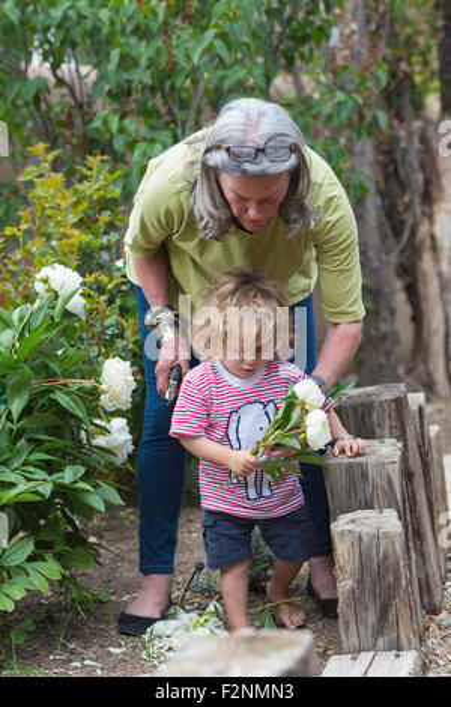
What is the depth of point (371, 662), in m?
4.68
